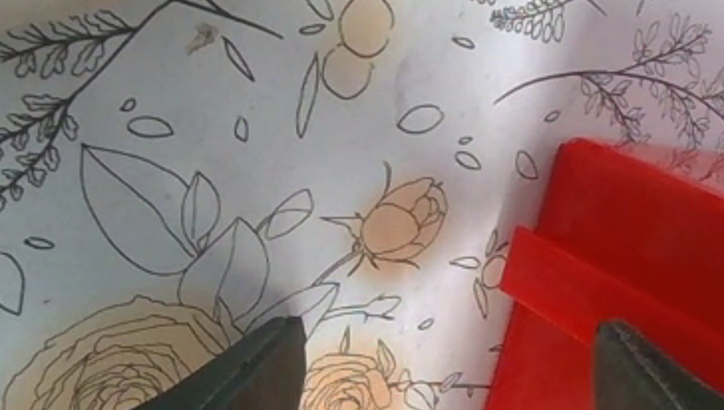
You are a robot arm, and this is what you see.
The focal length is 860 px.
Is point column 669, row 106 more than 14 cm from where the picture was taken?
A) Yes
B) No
A
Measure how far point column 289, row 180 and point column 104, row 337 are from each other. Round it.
4 cm
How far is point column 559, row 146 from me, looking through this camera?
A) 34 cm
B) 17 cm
B
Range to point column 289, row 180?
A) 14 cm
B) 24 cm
A
